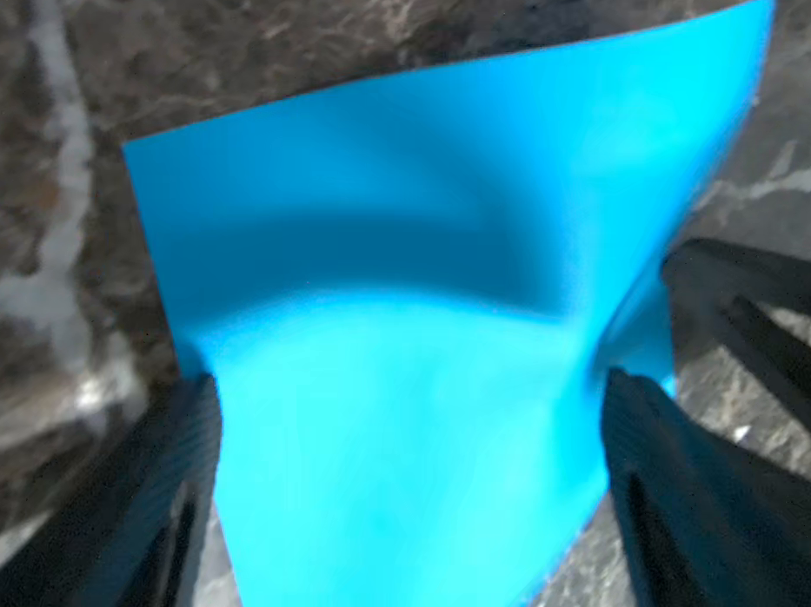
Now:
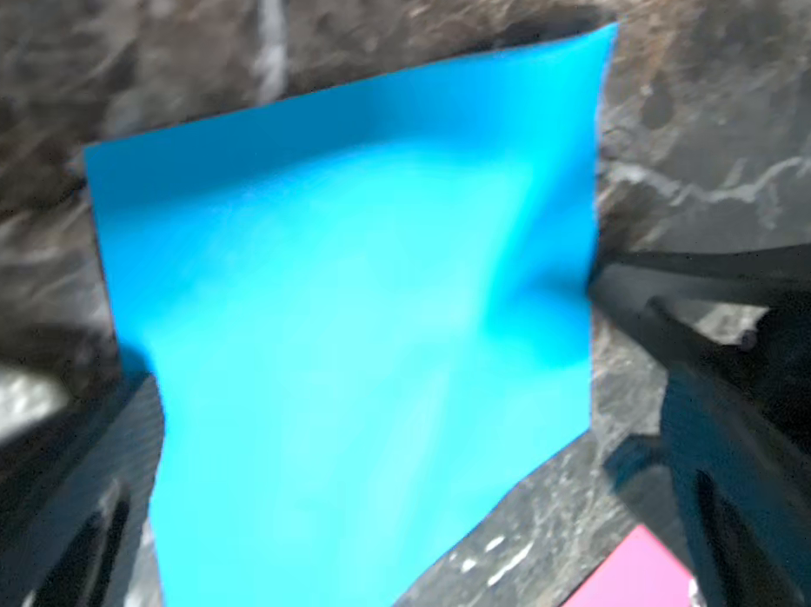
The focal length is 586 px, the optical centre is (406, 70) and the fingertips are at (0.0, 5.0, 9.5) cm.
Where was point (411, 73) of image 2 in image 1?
[274, 107]
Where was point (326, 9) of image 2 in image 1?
[137, 48]
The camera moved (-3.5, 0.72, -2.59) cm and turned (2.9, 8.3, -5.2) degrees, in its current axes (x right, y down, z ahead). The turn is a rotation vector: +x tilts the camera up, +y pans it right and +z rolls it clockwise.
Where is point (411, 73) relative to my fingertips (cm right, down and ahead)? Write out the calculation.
Same point in image 1: (274, 107)
Lens distortion: small
With the camera's turn undone = (274, 107) rotated by (-2.9, -8.3, 5.2) degrees = (176, 123)
Shift in x = 176 - 411 = -235 px
Pixels from centre = 176 - 406 = -230 px
Depth = (focal length * move right - pixels from centre * move ahead) / shift = (586 * (-3.5) - (-230) * (-2.59)) / (-235) = (-2051 - 595.7) / (-235) = -2646.7 / (-235) = 11.3 cm
Right of the camera = (x - centre x) * depth / focal length = (411 - 406) * 11.3 / 586 = 0.1 cm
Down from the camera = (y - centre y) * depth / focal length = (73 - 70) * 11.3 / 586 = 0.1 cm
From the fingertips = (right, down, depth) - fingertips = (0.1, 0.1, 11.3) - (0.0, 5.0, 9.5) = (0.1, -4.9, 1.8) cm
Between the fingers? no
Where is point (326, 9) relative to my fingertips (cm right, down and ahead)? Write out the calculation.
Same point in image 1: (137, 48)
Lens distortion: small
With the camera's turn undone = (137, 48) rotated by (-2.9, -8.3, 5.2) degrees = (29, 47)
Shift in x = 29 - 326 = -297 px
Pixels from centre = 29 - 406 = -377 px
Depth = (focal length * move right - pixels from centre * move ahead) / shift = (586 * (-3.5) - (-377) * (-2.59)) / (-297) = (-2051 - 976.43) / (-297) = -3027.43 / (-297) = 10.2 cm
Right of the camera = (x - centre x) * depth / focal length = (326 - 406) * 10.2 / 586 = -1.4 cm
Down from the camera = (y - centre y) * depth / focal length = (9 - 70) * 10.2 / 586 = -1.1 cm
From the fingertips = (right, down, depth) - fingertips = (-1.4, -1.1, 10.2) - (0.0, 5.0, 9.5) = (-1.4, -6.1, 0.7) cm
Between the fingers? no
